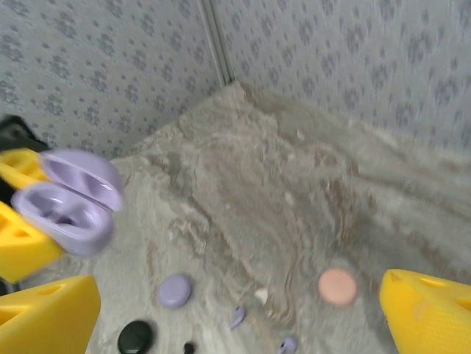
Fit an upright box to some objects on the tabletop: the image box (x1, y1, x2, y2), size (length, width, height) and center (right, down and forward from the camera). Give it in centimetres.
purple round disc: [158, 274, 191, 309], [4.7, 4.5, 1.8], [-9.0, 17.4, 43.2] cm

